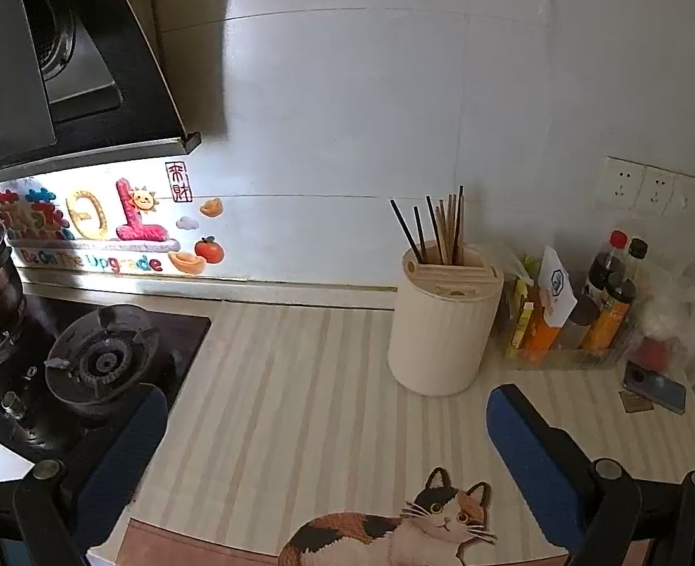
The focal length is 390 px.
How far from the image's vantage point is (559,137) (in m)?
0.47

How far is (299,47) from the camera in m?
0.43

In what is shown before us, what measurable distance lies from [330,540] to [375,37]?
607mm

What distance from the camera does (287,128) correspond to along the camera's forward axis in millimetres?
512

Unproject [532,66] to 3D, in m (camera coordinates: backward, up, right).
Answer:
(-0.414, 0.281, 0.249)

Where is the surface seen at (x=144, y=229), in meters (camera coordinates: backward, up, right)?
(-0.642, 0.097, -0.371)

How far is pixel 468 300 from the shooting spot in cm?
43.1

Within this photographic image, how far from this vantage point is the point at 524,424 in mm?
92

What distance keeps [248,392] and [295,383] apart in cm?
7.2

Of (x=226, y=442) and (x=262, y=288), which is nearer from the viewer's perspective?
(x=226, y=442)

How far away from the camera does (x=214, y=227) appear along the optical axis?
2.062 ft

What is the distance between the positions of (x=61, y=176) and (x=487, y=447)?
0.85 m

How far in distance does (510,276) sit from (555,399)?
0.21 metres

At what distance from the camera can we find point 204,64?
452 mm

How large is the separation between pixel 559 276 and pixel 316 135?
0.40 metres

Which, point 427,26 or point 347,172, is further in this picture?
point 347,172

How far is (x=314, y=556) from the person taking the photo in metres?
0.36

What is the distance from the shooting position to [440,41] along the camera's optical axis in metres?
0.41

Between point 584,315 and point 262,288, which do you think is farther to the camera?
point 262,288

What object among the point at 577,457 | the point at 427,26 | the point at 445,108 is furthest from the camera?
the point at 445,108

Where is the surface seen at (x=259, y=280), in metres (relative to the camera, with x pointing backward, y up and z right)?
(-0.691, 0.004, -0.158)

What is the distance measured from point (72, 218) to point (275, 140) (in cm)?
47.1

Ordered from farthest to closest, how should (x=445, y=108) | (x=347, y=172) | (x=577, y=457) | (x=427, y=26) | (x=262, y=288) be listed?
(x=262, y=288), (x=347, y=172), (x=445, y=108), (x=427, y=26), (x=577, y=457)
